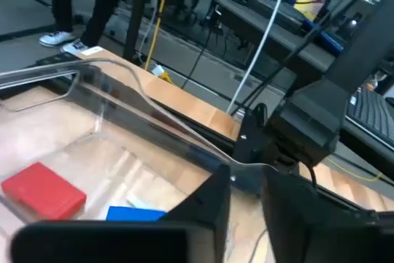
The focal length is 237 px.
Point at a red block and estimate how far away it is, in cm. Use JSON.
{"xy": [43, 191], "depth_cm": 22.3}
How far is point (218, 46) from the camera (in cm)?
282.0
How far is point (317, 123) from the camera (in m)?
0.28
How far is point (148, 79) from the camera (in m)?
0.47
